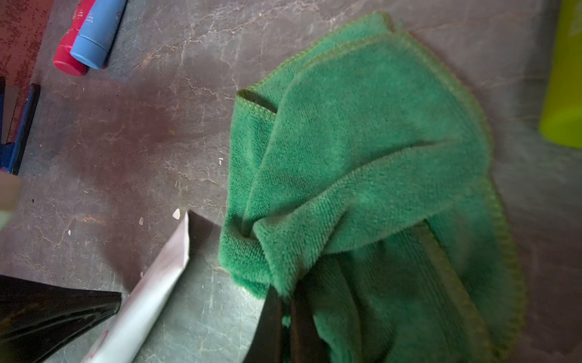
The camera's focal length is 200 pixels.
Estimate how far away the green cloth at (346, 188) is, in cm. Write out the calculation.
True size ≈ 13.6 cm
Opposite edges: (229, 188), (495, 188)
Size in the image = 495 - 229 = 266 px
Distance = focal length × true size / size in the image = 200 × 13.6 / 266 = 10.2 cm
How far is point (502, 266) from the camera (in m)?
0.080
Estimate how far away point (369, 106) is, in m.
0.102
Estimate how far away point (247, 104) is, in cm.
13.4
